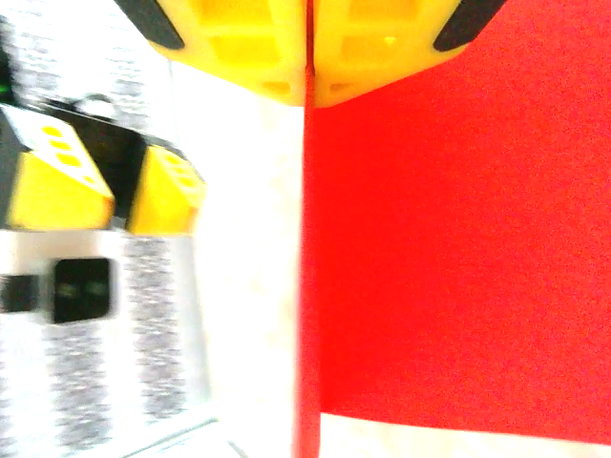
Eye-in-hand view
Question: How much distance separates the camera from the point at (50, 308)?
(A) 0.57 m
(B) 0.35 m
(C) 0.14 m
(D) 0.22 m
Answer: D

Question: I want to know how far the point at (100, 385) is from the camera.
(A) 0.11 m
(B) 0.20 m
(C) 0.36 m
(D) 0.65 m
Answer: D

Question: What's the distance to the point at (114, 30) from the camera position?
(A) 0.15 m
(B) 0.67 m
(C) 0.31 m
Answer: B

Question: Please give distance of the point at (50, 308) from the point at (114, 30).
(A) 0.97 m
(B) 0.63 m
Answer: B

